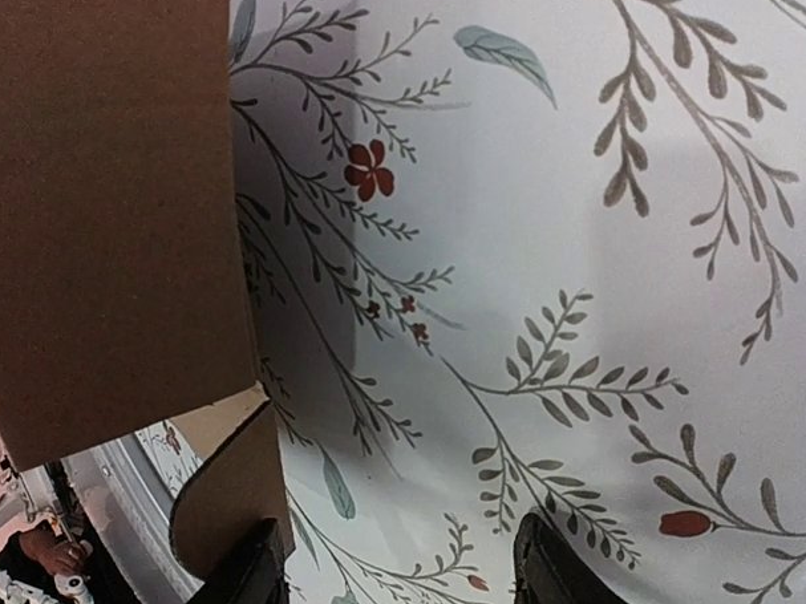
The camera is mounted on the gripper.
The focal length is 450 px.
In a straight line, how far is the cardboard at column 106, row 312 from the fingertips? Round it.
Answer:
approximately 3 in
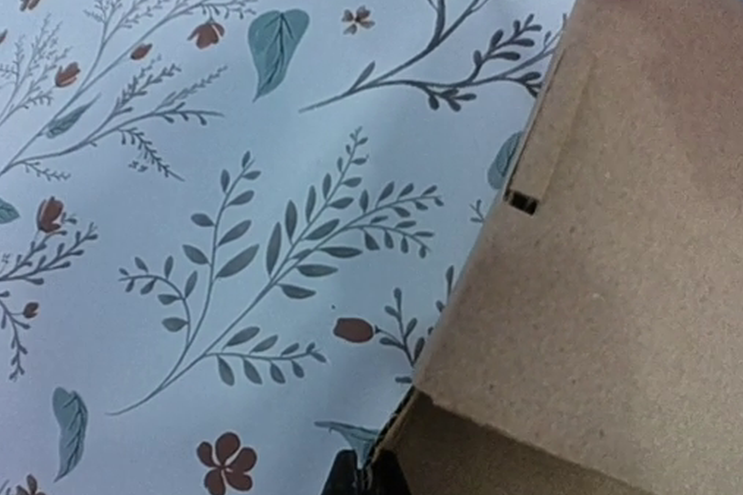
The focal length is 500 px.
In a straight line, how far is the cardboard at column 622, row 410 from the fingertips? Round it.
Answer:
approximately 2 in
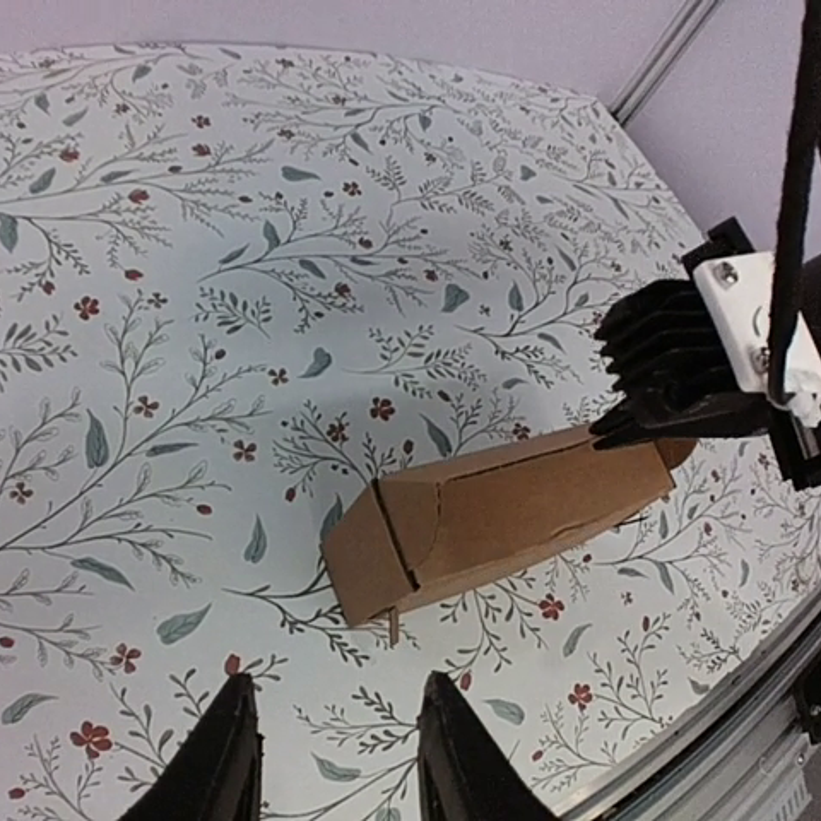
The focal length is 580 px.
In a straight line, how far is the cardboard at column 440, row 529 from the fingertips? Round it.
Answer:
approximately 5 in
